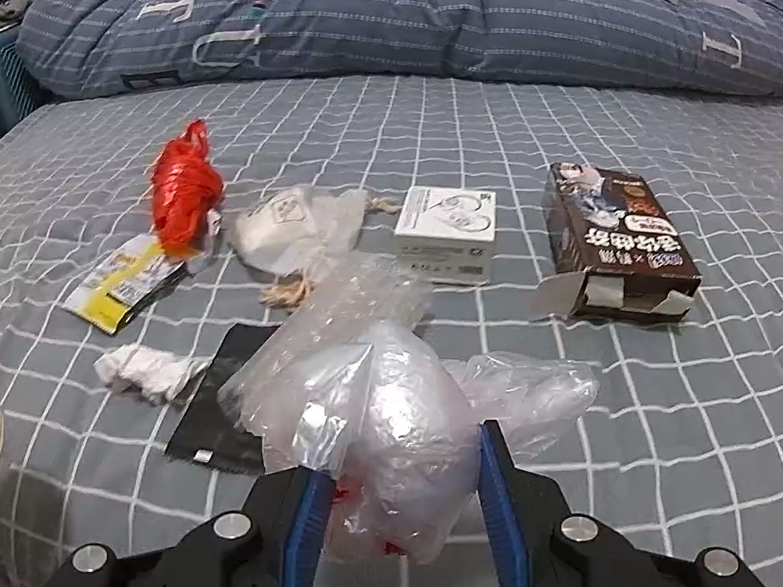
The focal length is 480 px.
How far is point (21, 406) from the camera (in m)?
0.251
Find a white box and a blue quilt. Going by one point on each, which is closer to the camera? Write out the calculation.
White box: at (444, 234), depth ≈ 33.2 cm
Blue quilt: at (126, 16), depth ≈ 75.6 cm
Comparison: 33.2 < 75.6
Closer to the camera: white box
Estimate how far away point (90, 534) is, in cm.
20.2
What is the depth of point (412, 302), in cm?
29.5
